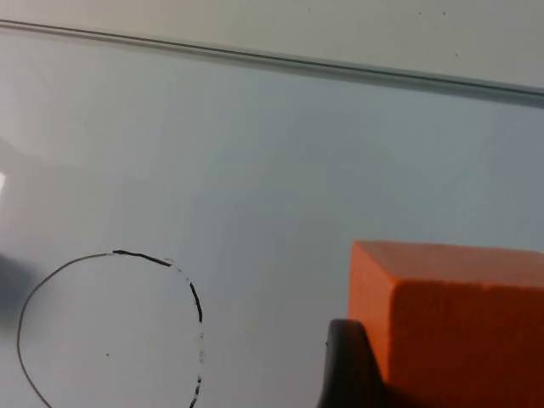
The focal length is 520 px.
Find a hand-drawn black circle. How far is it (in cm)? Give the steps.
Pixel: (111, 326)
Edges: (18, 328), (202, 328)
Apparent size = 202 - 18 = 184 px
Actual size ≈ 13.7 cm
Distance = focal length · actual size / apparent size = 520 · 13.7 / 184 = 38.7 cm
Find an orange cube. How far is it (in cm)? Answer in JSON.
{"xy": [459, 323], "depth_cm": 9.2}
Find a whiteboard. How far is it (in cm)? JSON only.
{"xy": [280, 162], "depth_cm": 40.3}
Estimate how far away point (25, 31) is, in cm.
46.2
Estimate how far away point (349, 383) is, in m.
0.087
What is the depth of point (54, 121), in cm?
43.2
